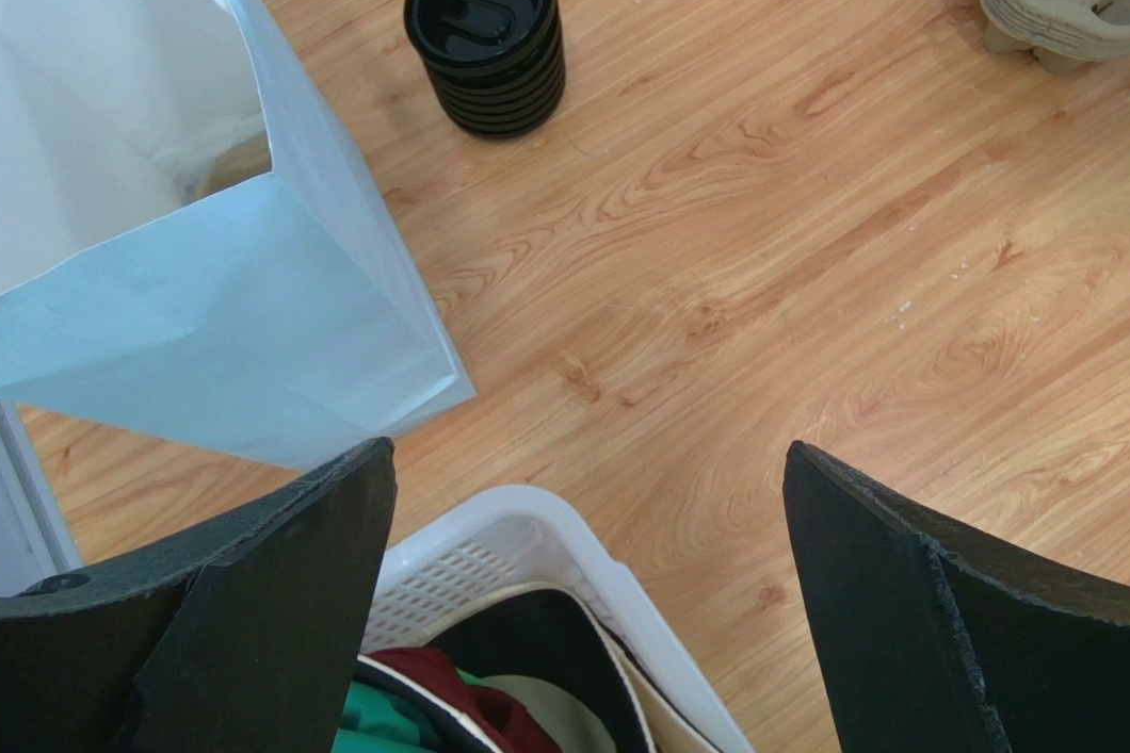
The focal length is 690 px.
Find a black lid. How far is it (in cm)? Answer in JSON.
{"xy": [484, 50], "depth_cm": 40.8}
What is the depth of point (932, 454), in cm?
41.5
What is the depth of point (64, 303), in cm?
18.6
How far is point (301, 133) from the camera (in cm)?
23.8
